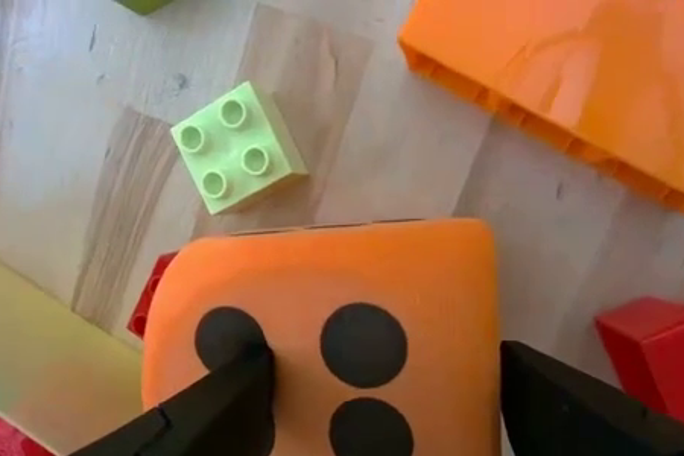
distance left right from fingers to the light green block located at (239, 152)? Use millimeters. 38 mm left, more or less.
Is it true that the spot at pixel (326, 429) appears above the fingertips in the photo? No.
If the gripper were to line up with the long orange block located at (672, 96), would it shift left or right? The answer is right.
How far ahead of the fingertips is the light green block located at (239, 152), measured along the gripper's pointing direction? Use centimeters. About 4 cm along the axis.
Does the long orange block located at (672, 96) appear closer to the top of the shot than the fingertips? Yes.
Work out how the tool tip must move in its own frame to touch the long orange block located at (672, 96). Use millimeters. It's 56 mm right, 56 mm up and 8 mm forward.
